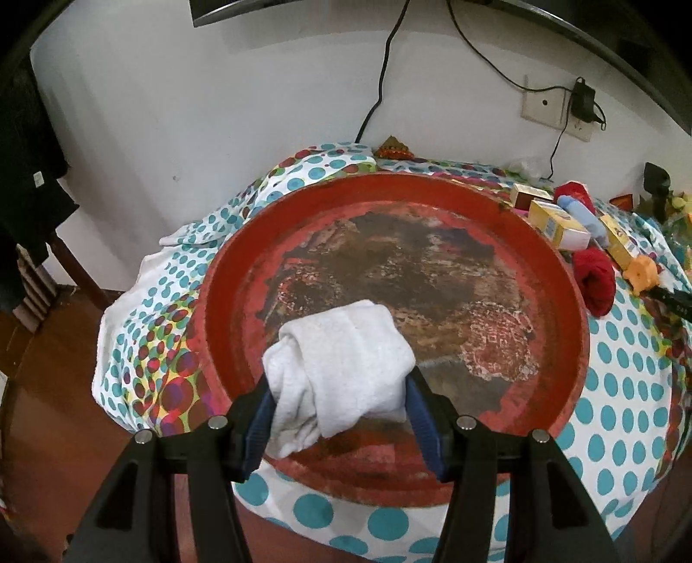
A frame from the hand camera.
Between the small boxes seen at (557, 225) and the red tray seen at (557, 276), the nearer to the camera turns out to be the red tray.
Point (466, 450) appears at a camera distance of 6.3 centimeters.
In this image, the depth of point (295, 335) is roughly 11.0 centimeters.
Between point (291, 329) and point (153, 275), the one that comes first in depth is point (291, 329).
